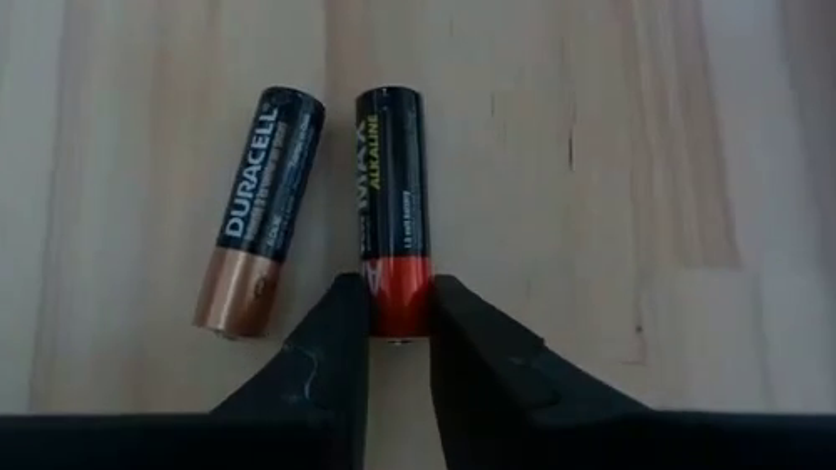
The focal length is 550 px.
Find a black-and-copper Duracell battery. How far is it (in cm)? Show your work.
Position in the image: (236, 301)
Edges: (225, 335), (297, 91)
Span in the image = sqrt((297 - 225)^2 + (335 - 91)^2) = 254 px
Actual span ≈ 4.8 cm
Depth = focal length * actual span / span in the image = 550 * 4.8 / 254 = 10.4 cm
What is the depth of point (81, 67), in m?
0.117
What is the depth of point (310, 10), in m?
0.123
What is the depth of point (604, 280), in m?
0.116
